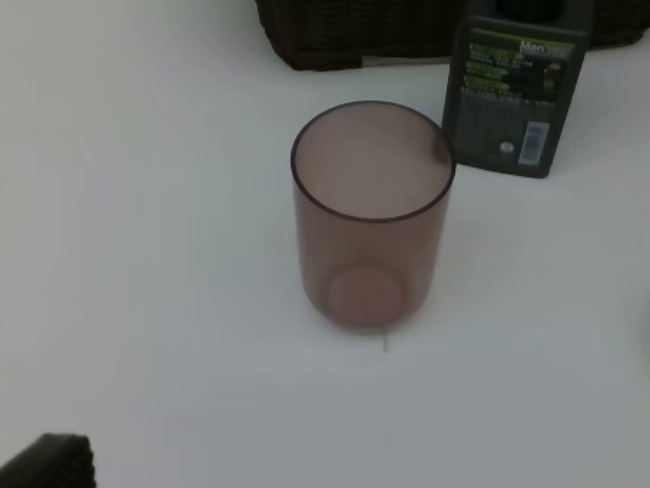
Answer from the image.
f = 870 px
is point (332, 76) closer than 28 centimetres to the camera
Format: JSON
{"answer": false}
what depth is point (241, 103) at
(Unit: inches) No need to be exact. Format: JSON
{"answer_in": 20}
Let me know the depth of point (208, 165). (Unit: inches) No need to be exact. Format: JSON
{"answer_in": 19}
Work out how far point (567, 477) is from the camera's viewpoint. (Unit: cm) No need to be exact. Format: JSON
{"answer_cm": 38}
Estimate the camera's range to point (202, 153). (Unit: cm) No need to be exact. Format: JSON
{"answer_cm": 49}
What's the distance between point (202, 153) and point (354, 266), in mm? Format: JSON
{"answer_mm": 158}
